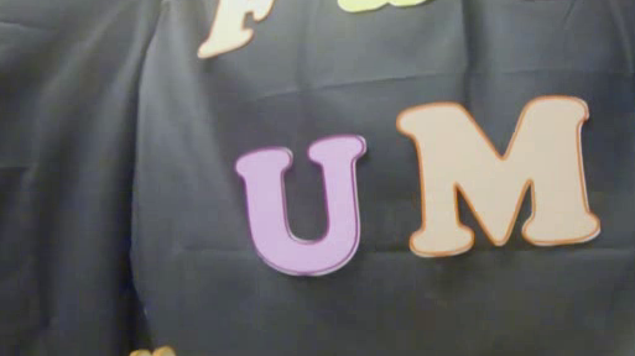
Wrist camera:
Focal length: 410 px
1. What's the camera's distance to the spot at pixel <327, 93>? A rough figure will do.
About 894 mm.
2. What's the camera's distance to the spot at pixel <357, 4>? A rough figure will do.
About 931 mm.
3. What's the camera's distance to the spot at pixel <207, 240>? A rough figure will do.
About 945 mm.
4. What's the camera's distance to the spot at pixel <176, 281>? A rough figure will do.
About 969 mm.
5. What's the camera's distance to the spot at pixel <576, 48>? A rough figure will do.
About 687 mm.
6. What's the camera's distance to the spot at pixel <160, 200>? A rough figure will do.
About 1040 mm.
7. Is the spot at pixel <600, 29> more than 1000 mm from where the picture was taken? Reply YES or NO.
NO.
